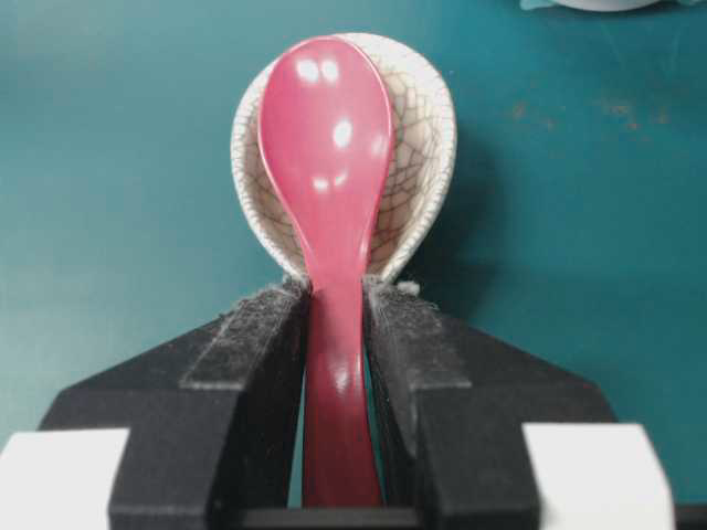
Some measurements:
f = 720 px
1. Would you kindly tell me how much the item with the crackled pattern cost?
I'm sorry, but its price can't be told from the photo.
2. camera distance: the spot at <637, 452> less than the spot at <144, 24>?
Yes.
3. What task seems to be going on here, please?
Moving a spoon at a small dish
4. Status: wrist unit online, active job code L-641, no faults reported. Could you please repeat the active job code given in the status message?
The active job code is L-641.
5. Tell me the distance from the viewpoint to the spot at <653, 31>. I need it in cm. Number only.
24.3
6. Camera distance of the spoon seen at <329, 145>? I need it in cm. Number only.
18.9
7. does the dish seen at <425, 133> exceed 36 centimeters in distance from the camera
No.
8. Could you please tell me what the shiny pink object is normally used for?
It is normally used for scooping, stirring or eating food.
